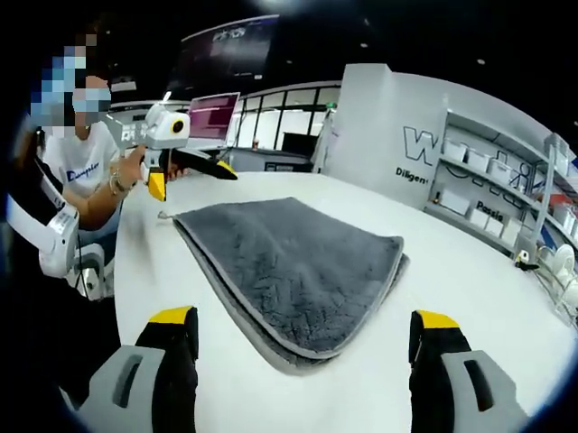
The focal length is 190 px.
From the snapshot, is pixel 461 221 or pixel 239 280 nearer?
pixel 239 280

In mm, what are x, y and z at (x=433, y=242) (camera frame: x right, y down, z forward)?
(425, 52, 491)

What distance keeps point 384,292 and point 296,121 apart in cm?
438.4

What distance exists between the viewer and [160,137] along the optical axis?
0.222m

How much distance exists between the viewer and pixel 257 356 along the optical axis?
0.137 m

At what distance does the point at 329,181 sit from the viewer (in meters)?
1.082

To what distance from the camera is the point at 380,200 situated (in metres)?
0.899

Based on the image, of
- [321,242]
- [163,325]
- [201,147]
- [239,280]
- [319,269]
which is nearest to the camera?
[163,325]

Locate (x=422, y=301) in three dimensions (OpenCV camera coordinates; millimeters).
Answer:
(191, 118, 233)

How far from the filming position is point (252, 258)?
0.859ft

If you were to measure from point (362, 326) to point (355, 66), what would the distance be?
3.443 meters

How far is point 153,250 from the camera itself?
231 mm

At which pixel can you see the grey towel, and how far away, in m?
[289,262], 0.264 m

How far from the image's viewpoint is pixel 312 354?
139mm

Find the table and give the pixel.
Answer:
[470,298]

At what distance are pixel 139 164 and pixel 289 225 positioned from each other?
0.322 m

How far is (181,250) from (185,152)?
0.174 m

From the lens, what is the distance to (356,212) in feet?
1.948

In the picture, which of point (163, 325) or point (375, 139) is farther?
point (375, 139)
